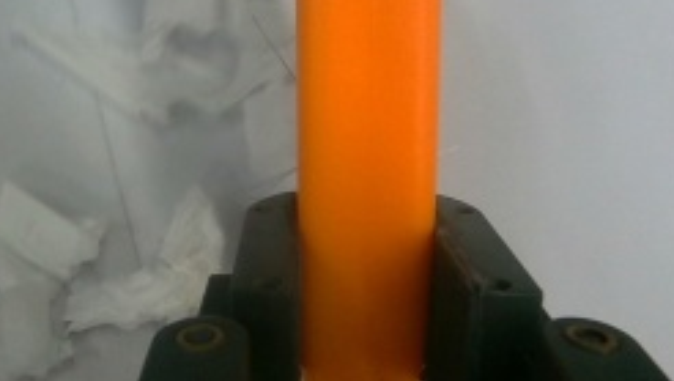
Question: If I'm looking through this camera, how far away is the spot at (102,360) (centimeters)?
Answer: 16.2 centimeters.

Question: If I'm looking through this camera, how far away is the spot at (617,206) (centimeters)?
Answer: 20.8 centimeters.

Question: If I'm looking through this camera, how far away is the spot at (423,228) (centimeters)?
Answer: 9.2 centimeters.

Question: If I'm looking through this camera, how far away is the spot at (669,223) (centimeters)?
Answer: 21.2 centimeters.

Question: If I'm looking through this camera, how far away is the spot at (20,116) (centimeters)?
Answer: 16.9 centimeters.

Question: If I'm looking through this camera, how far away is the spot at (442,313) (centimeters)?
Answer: 8.7 centimeters.

